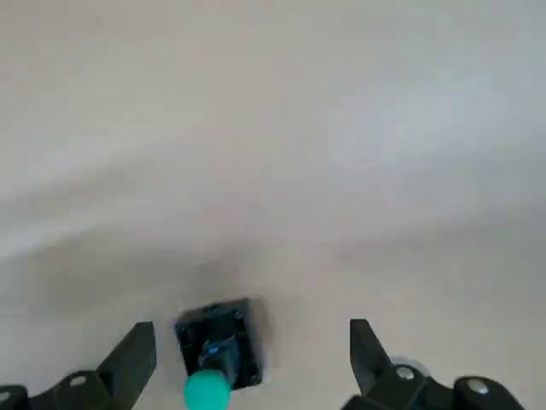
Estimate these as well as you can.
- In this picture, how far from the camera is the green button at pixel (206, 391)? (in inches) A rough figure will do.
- 11 inches
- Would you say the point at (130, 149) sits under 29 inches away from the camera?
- Yep
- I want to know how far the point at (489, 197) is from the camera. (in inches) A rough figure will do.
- 13 inches
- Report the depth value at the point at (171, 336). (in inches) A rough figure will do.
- 14 inches
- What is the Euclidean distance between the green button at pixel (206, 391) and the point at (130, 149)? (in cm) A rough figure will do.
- 25 centimetres
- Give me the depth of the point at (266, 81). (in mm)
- 336 millimetres
